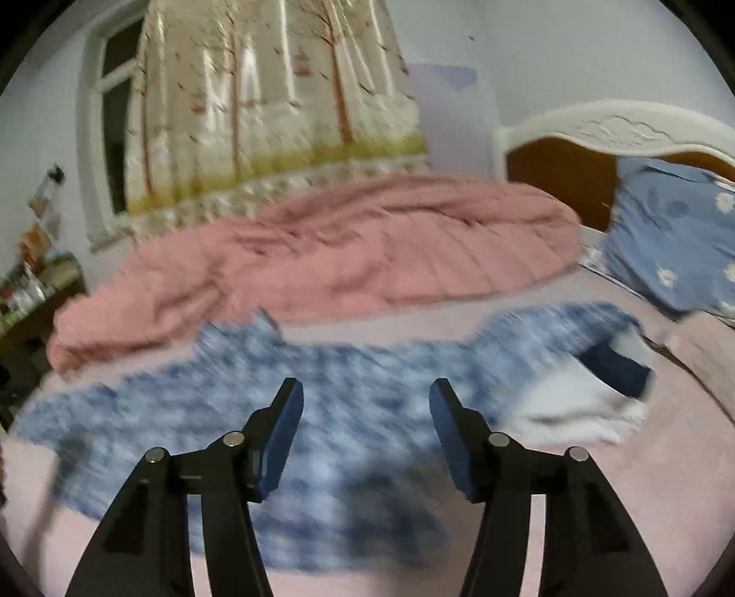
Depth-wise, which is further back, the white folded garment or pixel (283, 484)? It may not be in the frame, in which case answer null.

Pixel (283, 484).

